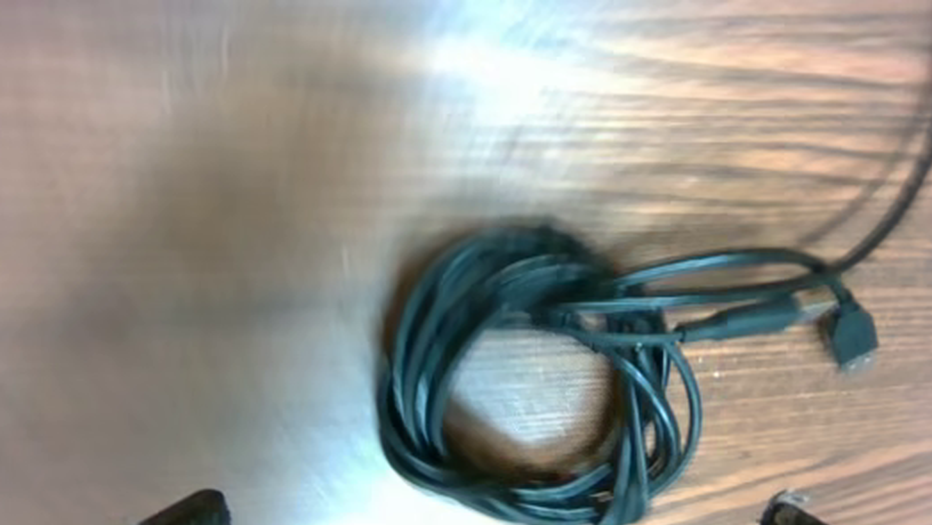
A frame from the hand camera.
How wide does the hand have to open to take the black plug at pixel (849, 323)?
That'd be about 0.02m.
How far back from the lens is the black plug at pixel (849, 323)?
About 0.22m.
